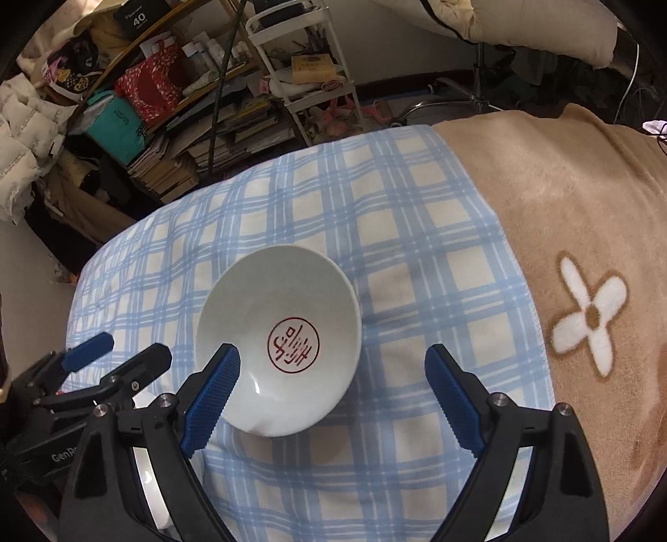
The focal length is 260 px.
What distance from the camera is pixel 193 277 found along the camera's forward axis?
0.233 metres

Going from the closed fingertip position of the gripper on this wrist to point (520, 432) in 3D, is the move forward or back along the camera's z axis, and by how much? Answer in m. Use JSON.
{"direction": "back", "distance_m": 0.081}

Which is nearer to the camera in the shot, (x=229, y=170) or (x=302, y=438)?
(x=302, y=438)

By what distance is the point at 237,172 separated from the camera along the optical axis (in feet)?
3.049

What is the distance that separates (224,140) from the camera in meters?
0.803

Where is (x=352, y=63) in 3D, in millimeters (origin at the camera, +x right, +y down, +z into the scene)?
(85, -893, 805)

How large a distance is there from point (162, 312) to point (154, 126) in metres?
0.815

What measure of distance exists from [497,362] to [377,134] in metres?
0.254

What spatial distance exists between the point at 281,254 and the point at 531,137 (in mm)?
297

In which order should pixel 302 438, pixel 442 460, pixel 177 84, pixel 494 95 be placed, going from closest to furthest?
pixel 442 460
pixel 302 438
pixel 177 84
pixel 494 95

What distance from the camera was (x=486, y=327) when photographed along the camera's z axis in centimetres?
13.8

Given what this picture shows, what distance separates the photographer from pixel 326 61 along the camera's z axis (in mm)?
522

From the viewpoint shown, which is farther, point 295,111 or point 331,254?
point 295,111

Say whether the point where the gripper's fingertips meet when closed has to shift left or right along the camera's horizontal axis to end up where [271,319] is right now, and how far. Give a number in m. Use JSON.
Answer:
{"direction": "left", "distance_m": 0.046}

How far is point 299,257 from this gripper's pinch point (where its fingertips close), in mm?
58

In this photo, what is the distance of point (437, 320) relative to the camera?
0.495 feet

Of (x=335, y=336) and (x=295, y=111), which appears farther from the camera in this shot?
(x=295, y=111)

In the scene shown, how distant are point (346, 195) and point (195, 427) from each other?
206 mm

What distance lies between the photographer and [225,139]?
80.7cm

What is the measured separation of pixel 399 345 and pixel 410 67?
3.949 feet

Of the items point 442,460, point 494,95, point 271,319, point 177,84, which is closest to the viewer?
point 442,460

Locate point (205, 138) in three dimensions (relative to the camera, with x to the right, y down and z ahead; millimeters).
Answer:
(-462, -502, 758)

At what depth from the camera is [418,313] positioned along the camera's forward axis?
15.7cm

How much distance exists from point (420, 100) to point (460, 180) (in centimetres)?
97.7

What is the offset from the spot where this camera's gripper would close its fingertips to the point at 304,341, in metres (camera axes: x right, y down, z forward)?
(-0.021, 0.009, 0.045)

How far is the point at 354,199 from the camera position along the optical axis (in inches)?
8.48

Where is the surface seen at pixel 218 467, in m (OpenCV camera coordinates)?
(-0.097, 0.162, 0.157)
